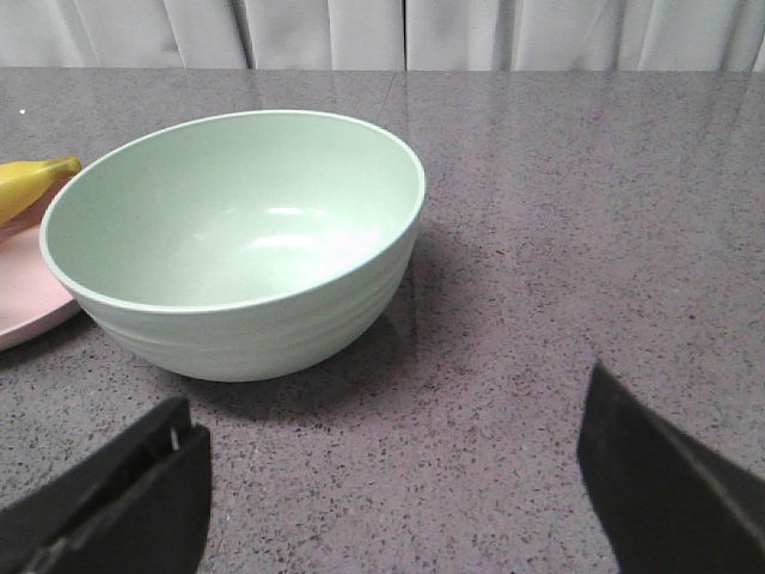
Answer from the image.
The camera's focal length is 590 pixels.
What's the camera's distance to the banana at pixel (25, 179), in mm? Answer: ~449 mm
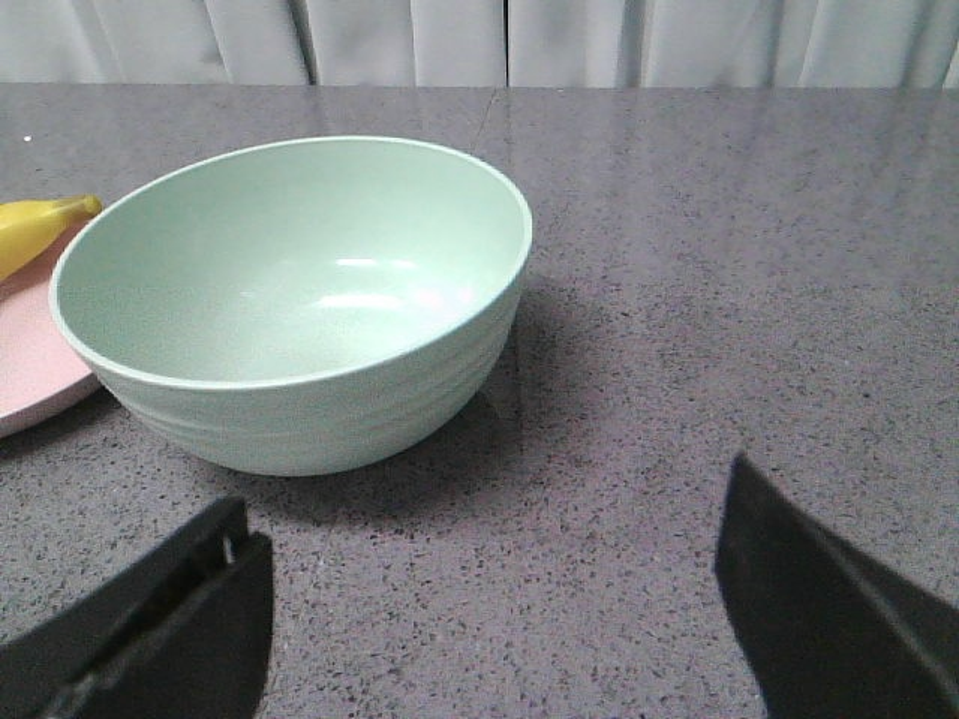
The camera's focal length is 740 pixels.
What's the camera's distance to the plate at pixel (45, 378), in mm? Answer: ~392 mm
